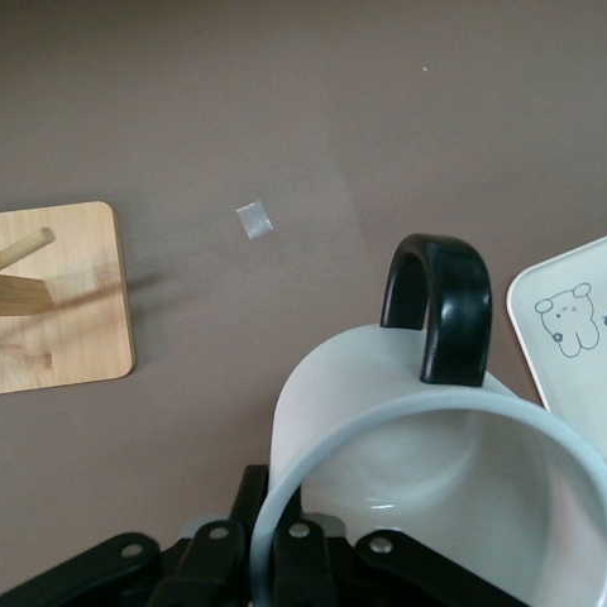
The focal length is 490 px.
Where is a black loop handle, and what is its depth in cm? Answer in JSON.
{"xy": [439, 272], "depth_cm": 12.6}
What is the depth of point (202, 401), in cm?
45.3
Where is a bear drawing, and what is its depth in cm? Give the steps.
Pixel: (568, 312)
Endpoints: (560, 292), (584, 348)
Span in the image = √((584 − 560)² + (348 − 292)²) = 61 px
True span ≈ 5.8 cm
Distance = focal length × true span ÷ span in the image = 490 × 5.8 ÷ 61 = 46.6 cm
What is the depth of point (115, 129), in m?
0.448
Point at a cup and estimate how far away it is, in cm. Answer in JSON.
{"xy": [433, 454], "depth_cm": 20.8}
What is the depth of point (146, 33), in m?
0.449
